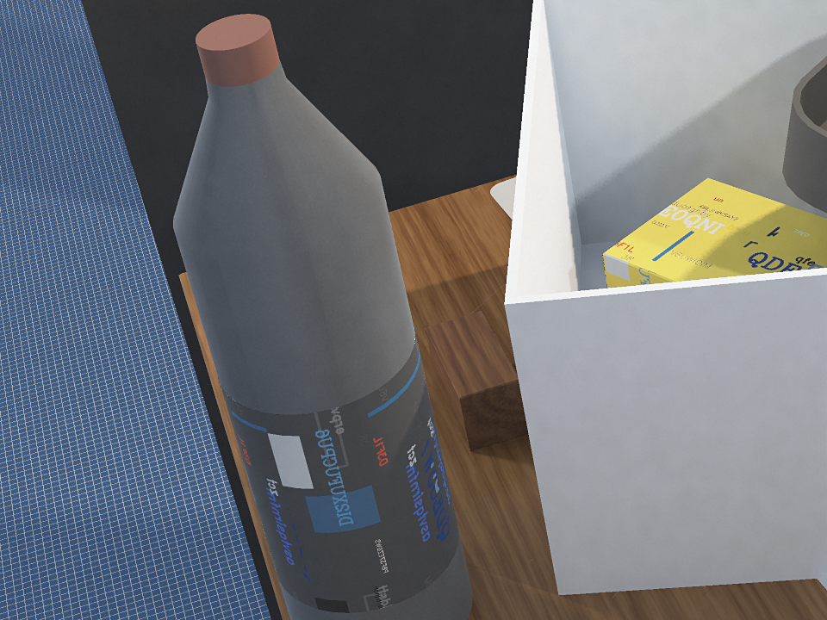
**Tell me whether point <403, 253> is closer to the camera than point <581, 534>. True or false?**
False.

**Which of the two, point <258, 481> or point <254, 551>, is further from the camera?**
Point <254, 551>.

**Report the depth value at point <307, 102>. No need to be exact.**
76 cm.

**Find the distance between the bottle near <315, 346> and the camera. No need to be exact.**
77 cm.

